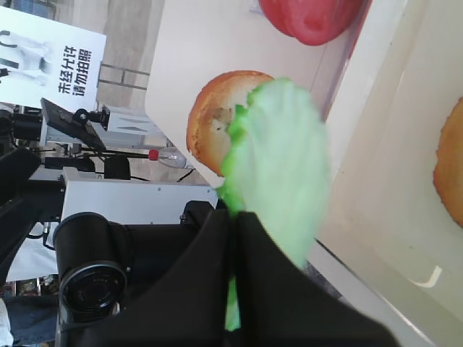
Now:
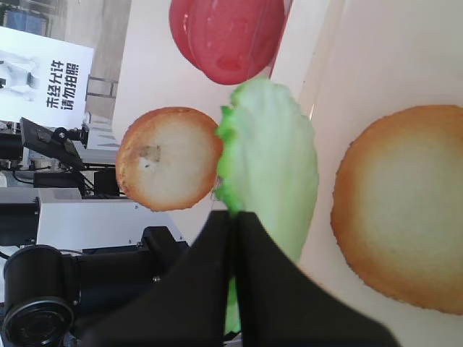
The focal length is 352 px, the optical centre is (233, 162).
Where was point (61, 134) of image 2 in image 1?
[82, 116]
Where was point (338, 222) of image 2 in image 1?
[442, 181]
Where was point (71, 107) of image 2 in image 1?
[82, 93]
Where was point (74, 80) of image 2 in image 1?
[86, 66]
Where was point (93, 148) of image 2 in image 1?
[113, 131]
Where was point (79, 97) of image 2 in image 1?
[91, 83]
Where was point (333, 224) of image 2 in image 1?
[436, 183]
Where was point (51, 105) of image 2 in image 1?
[63, 91]
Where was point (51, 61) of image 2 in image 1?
[63, 47]
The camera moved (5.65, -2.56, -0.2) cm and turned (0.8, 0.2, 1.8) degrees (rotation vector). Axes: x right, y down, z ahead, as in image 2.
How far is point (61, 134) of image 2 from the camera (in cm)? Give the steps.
Same point in image 1: (82, 116)
Lens distortion: small
With the camera's turn undone = (82, 116) rotated by (-0.8, -0.2, -1.8) degrees = (79, 126)
Disparity in x = 79 - 61 = 18 px
Pixels from centre = 79 - 233 = -154 px
Depth = (focal length × move right - pixels from centre × move ahead) / disparity = (352 × 5.65 - (-154) × (-0.2)) / 18 = (1988.8 - 30.8) / 18 = 1958 / 18 = 108.8 cm
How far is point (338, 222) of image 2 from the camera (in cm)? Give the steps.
Same point in image 1: (442, 181)
Lens distortion: small
With the camera's turn undone = (442, 181) rotated by (-0.8, -0.2, -1.8) degrees = (441, 179)
Disparity in x = 441 - 338 = 103 px
Pixels from centre = 441 - 233 = 208 px
Depth = (focal length × move right - pixels from centre × move ahead) / disparity = (352 × 5.65 - 208 × (-0.2)) / 103 = (1988.8 - (-41.6)) / 103 = 2030.4 / 103 = 19.7 cm
